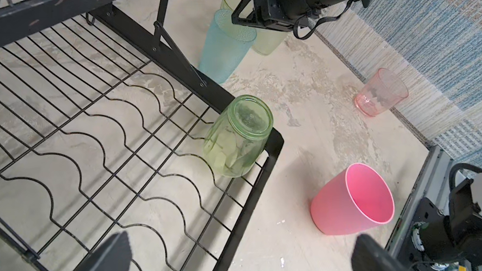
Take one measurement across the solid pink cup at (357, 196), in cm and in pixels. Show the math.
True size: about 12.0 cm
Edges: (310, 212), (388, 187)
Size in pixels = sqrt((388 - 310)^2 + (212 - 187)^2) = 82 px
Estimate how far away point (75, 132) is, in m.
0.336
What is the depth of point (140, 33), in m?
0.434
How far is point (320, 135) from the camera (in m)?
0.546
